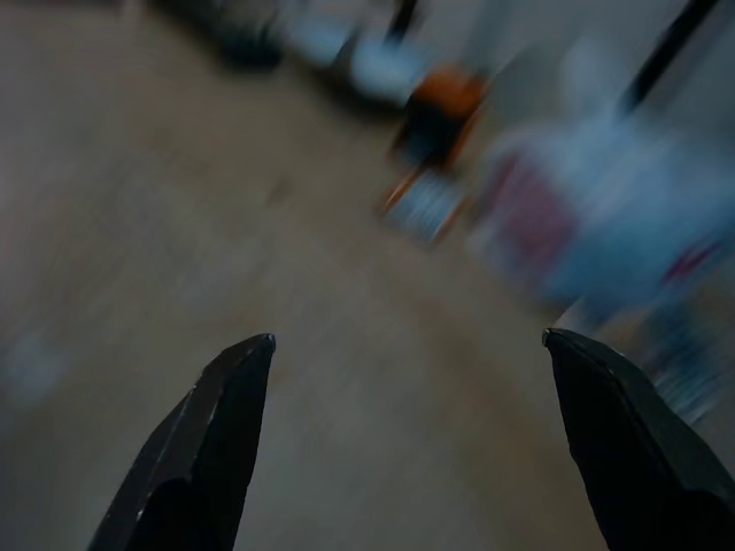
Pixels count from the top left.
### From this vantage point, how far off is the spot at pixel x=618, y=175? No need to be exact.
Roughly 0.36 metres from the viewpoint.

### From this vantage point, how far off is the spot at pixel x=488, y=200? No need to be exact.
Roughly 0.41 metres from the viewpoint.

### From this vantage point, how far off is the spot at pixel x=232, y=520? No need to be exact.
Roughly 0.08 metres from the viewpoint.

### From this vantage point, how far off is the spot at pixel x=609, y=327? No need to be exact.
Roughly 0.37 metres from the viewpoint.

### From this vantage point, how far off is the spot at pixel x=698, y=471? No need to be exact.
Roughly 0.06 metres from the viewpoint.

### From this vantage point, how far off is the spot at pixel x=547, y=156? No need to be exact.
Roughly 0.37 metres from the viewpoint.

